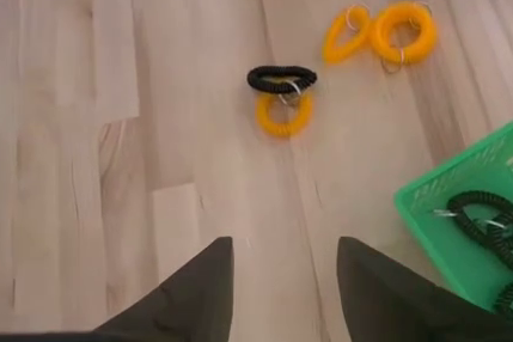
In the frame, the black spring keychain at (280, 78) relative to the green bin at (505, 175) is on the left.
Looking at the image, the green bin at (505, 175) is positioned relative to the black spring keychain at (280, 78) in this vertical direction: down.
